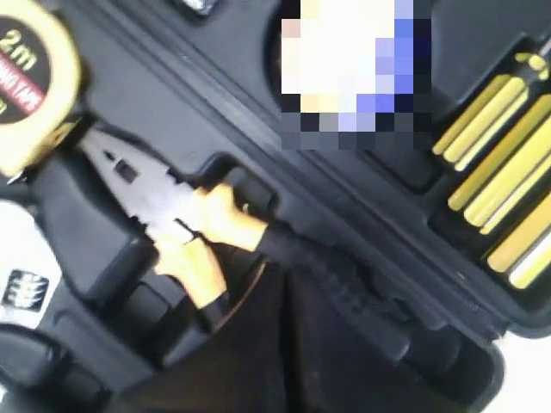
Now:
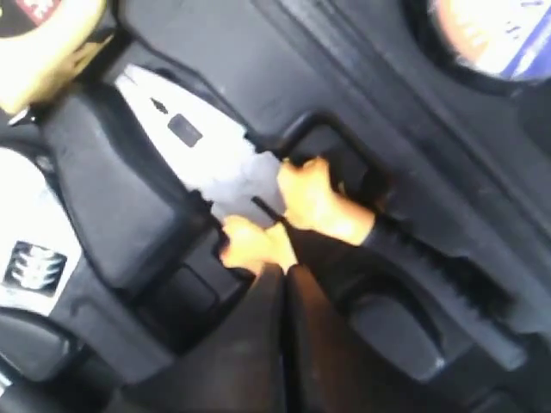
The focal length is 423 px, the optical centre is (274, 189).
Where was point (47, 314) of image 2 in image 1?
[35, 327]
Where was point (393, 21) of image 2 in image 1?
[261, 93]
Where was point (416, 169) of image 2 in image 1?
[291, 188]
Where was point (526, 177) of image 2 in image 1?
[366, 187]
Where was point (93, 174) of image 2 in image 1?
[68, 213]
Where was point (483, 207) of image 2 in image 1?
[341, 211]
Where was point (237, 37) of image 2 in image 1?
[161, 111]
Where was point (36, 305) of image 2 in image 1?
[26, 321]
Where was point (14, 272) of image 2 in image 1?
[9, 295]
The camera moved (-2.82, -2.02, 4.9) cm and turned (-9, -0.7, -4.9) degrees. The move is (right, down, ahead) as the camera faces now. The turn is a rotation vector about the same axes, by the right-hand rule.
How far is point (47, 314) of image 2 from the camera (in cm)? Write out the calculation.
In image 1: (35, 327)
Lens distortion: small
Corrected for the turn = (35, 327) rotated by (9, 0.7, 4.9) degrees = (42, 236)
Shift in y = 236 - 314 = -78 px
Pixels from centre = 236 - 189 = 47 px
Depth = (focal length · move down - pixels from centre · move ahead) / shift = (423 · (-2.02) - 47 · 4.9) / (-78) = (-854.46 - 230.3) / (-78) = -1084.76 / (-78) = 13.9 cm
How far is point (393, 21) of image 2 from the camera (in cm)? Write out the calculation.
In image 1: (261, 93)
Lens distortion: small
Corrected for the turn = (261, 93) rotated by (9, 0.7, 4.9) degrees = (277, 19)
Shift in x = 277 - 393 = -116 px
Pixels from centre = 277 - 274 = 3 px
Depth = (focal length · move right - pixels from centre · move ahead) / shift = (423 · (-2.82) - 3 · 4.9) / (-116) = (-1192.86 - 14.7) / (-116) = -1207.56 / (-116) = 10.4 cm
